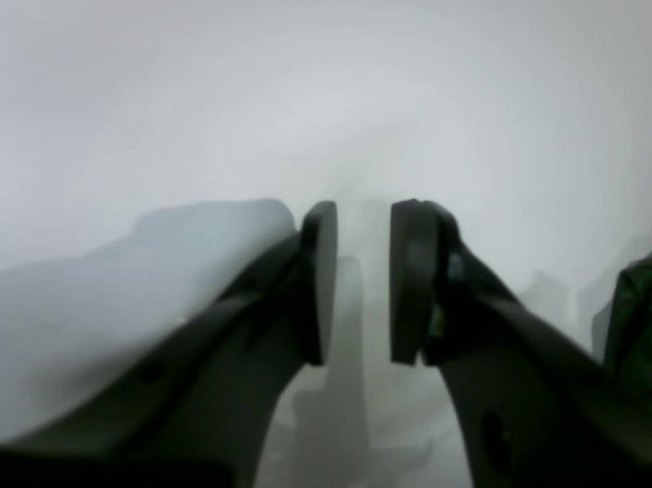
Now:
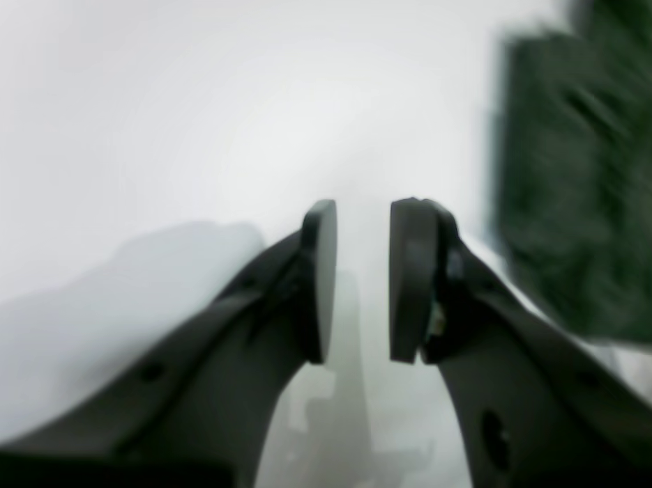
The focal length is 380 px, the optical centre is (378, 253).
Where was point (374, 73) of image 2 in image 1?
[497, 143]
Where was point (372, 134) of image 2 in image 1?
[487, 198]
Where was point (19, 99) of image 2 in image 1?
[225, 145]
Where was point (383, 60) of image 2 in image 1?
[506, 132]
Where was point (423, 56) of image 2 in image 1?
[539, 131]
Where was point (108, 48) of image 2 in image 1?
[298, 107]
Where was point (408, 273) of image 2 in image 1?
on the gripper
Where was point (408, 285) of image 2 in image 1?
on the gripper
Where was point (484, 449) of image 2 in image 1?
on the gripper
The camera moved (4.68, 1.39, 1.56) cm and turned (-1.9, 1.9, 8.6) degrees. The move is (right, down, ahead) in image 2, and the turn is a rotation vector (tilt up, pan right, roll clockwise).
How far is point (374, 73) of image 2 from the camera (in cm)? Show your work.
Match in image 1: (497, 143)
Lens distortion: small
Corrected for the turn = (497, 143) rotated by (1.9, -1.9, -8.6) degrees = (466, 115)
Parallax in x = 466 - 374 = 92 px
Pixels from centre = 466 - 378 = 88 px
Depth = (focal length * move right - pixels from centre * move ahead) / parallax = (380 * 4.68 - 88 * 1.56) / 92 = (1778.4 - 137.28) / 92 = 1641.12 / 92 = 17.8 cm
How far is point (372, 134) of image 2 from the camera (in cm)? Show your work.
Match in image 1: (487, 198)
Lens distortion: small
Corrected for the turn = (487, 198) rotated by (1.9, -1.9, -8.6) degrees = (464, 171)
Parallax in x = 464 - 372 = 92 px
Pixels from centre = 464 - 378 = 86 px
Depth = (focal length * move right - pixels from centre * move ahead) / parallax = (380 * 4.68 - 86 * 1.56) / 92 = (1778.4 - 134.16) / 92 = 1644.24 / 92 = 17.9 cm
